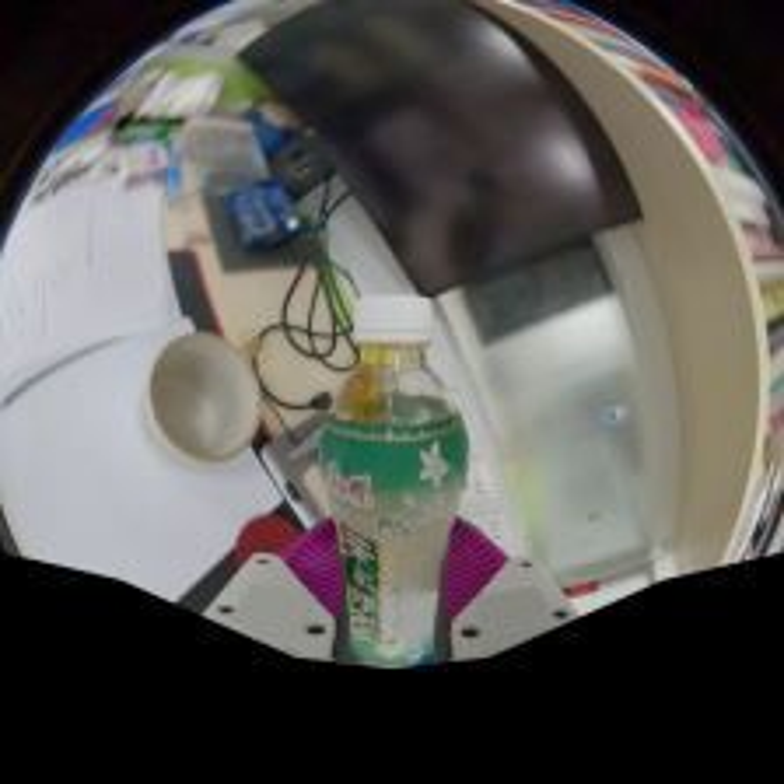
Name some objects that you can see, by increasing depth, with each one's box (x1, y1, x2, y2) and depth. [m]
- white ceramic cup: [144, 332, 262, 462], 0.230 m
- red round object: [234, 514, 301, 570], 0.255 m
- blue snack packet: [224, 182, 308, 248], 0.328 m
- black cable: [256, 182, 360, 441], 0.402 m

